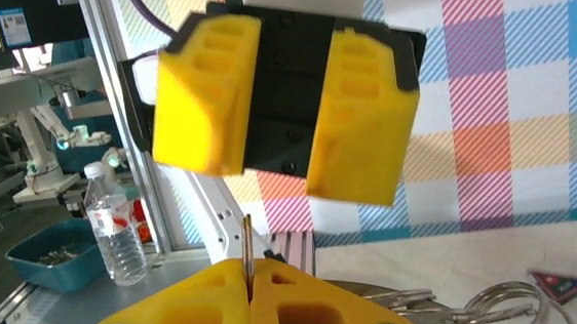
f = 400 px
> How long is the white label at (12, 17), measured along its longest visible side? [centimetres] Answer in JSON.
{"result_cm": 6.5}
